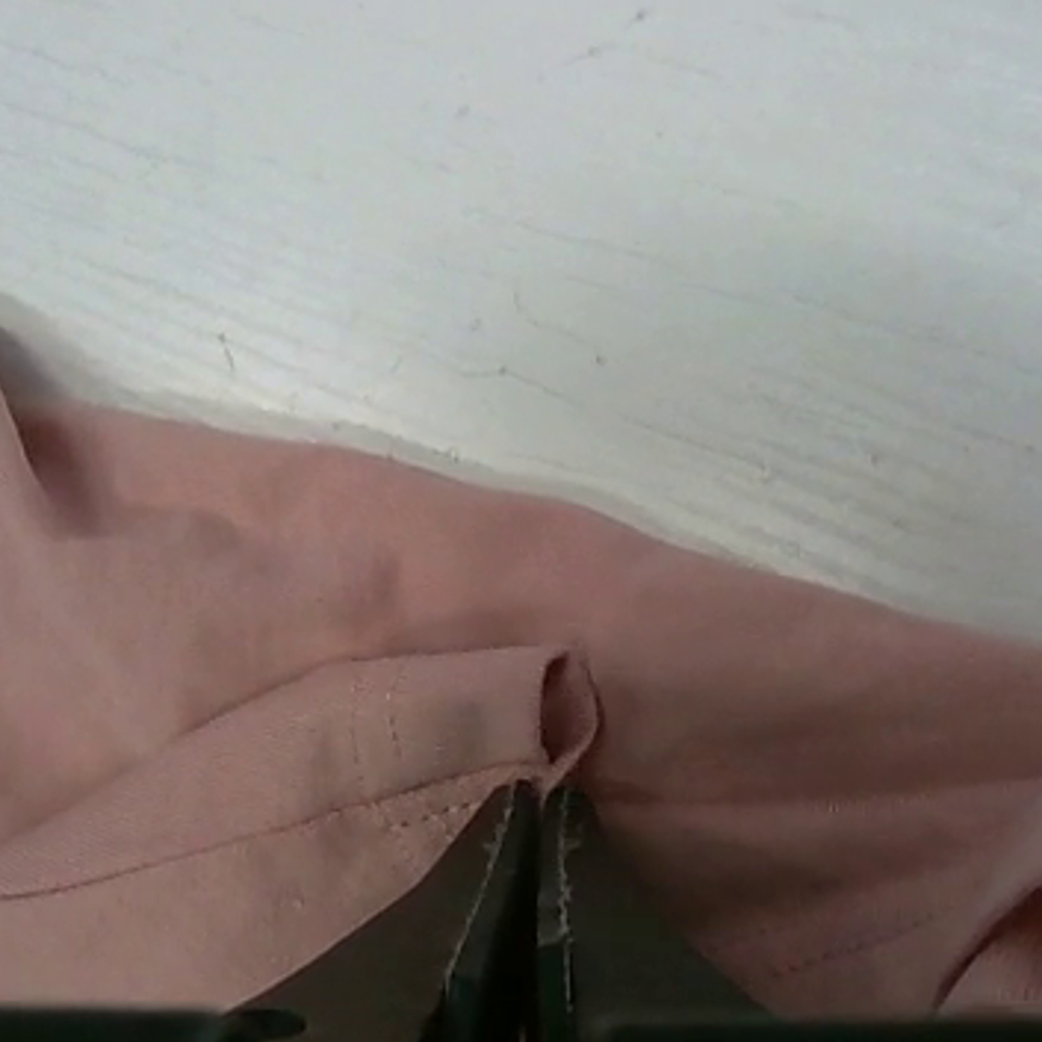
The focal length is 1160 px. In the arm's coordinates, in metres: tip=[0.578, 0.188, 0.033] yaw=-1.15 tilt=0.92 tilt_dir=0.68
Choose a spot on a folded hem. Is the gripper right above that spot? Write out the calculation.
Folded hem: pixel (565, 709)
Where the gripper would land: (549, 813)
Error right in the image ≈ 0.003 m
Error up in the image ≈ 0.014 m
Image right, in the arm's axes = (cos(yaw), sin(yaw)) = (cos(-1.15), sin(-1.15)) = (0.408, -0.913)
Image up, in the arm's axes = (-sin(yaw), cos(yaw)) = (0.913, 0.408)
Move = error right · image right + error up · image up = 0.003 · (0.408, -0.913) + 0.014 · (0.913, 0.408) = (0.014, 0.003) m
New position = tip + move = (0.578, 0.188) + (0.014, 0.003) = (0.592, 0.191) m
Distance to move = √(0.014² + 0.003²) = 0.014 m
Lined up (within 0.02 m)? 0.014 < 0.02, so yes
